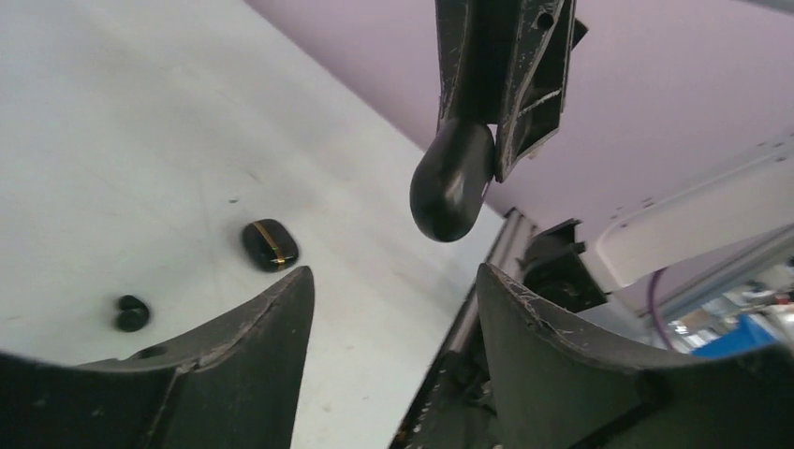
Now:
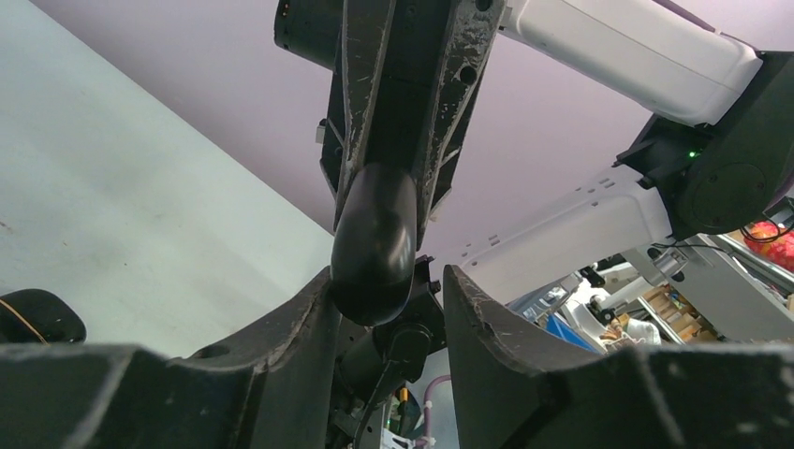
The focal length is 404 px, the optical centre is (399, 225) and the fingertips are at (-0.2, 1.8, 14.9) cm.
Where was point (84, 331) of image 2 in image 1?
[298, 253]
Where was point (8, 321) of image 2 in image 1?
[258, 237]
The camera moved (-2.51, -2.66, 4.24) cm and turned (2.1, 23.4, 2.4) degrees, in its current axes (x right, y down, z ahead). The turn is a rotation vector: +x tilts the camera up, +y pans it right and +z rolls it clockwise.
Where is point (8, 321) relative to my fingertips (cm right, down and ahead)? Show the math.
In image 1: (258, 237)
Lens distortion: small
Without the rotation = (258, 237) rotated by (-2.1, -23.4, -2.4) degrees = (28, 269)
Disparity in y = 269 - 321 = -52 px
Pixels from centre = 269 - 225 = 44 px
Depth = (focal length * move down - pixels from centre * move ahead) / disparity = (404 * (-2.66) - 44 * 4.24) / (-52) = (-1074.64 - 186.56) / (-52) = -1261.2 / (-52) = 24.3 cm
Right of the camera ≈ -23.8 cm
Down from the camera ≈ 5.8 cm
From the fingertips = (right, down, depth) - fingertips = (-23.8, 5.8, 24.3) - (-0.2, 1.8, 14.9) = (-23.6, 4.0, 9.4) cm
Would closing now pinch that exact spot? no
